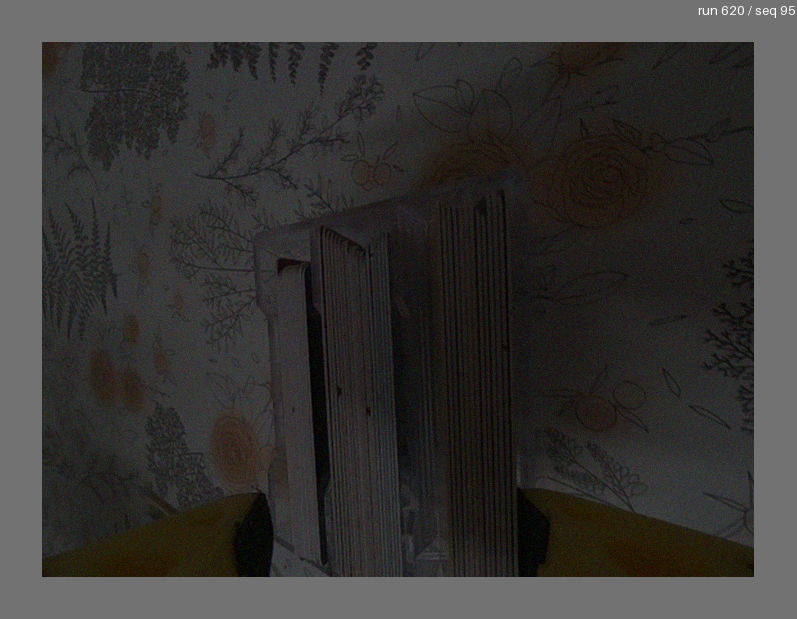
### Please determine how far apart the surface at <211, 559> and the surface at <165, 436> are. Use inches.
Measured point to point, the surface at <211, 559> and the surface at <165, 436> are 10.0 inches apart.

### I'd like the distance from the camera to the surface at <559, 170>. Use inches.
The depth of the surface at <559, 170> is 5.9 inches.

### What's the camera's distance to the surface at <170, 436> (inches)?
Measured from the camera, the surface at <170, 436> is 11.2 inches away.

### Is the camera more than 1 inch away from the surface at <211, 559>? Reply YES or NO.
YES.

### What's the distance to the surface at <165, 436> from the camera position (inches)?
The surface at <165, 436> lies at roughly 11.4 inches from the camera.

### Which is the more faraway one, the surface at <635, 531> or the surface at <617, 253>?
Measured from the camera, the farther of the surface at <635, 531> and the surface at <617, 253> is the surface at <617, 253>.

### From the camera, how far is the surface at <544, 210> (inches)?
Seen from the camera, the surface at <544, 210> lies at a depth of 6.0 inches.

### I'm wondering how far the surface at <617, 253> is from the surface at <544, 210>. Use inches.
The surface at <617, 253> lies at a distance from the surface at <544, 210> of about 1.0 inches.

